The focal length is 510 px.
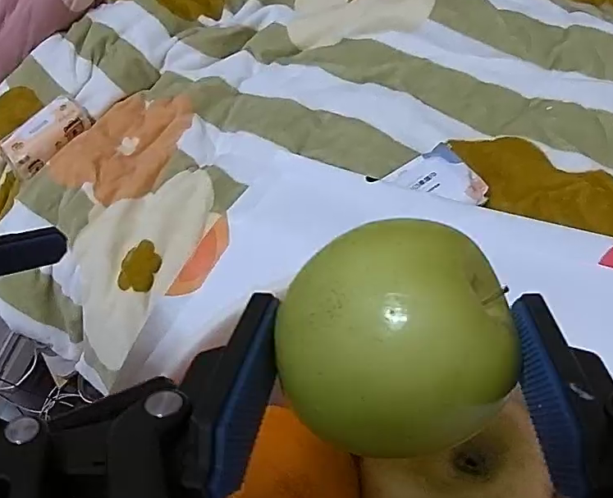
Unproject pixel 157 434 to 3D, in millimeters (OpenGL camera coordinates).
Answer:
(-24, -29, -72)

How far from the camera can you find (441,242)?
0.099 m

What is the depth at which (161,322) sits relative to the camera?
290mm

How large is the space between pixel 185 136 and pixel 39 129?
259mm

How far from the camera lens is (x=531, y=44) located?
0.546 metres

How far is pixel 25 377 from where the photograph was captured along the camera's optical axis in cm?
124.5

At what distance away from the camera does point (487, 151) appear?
0.508 metres

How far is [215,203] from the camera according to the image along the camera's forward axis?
61.1 cm

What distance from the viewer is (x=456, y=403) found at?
89 mm

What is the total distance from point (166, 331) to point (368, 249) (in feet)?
0.702

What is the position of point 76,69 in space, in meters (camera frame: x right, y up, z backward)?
(-0.417, 0.295, -0.783)

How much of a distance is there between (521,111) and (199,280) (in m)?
0.418

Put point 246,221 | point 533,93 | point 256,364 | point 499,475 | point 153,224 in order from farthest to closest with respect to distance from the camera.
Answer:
point 153,224
point 533,93
point 246,221
point 499,475
point 256,364

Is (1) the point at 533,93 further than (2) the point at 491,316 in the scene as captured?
Yes

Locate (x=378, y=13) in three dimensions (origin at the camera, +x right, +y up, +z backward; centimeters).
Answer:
(9.6, 33.3, -65.4)

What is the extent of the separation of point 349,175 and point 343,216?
0.038m

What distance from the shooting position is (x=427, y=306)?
0.297ft

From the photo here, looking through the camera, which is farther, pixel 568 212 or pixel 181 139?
pixel 181 139

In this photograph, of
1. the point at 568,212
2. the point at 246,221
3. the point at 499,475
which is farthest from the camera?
the point at 568,212

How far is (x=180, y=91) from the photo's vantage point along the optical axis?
29.62 inches

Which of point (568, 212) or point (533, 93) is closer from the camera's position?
point (568, 212)

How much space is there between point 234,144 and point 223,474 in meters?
0.618

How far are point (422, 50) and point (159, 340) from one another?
501 mm
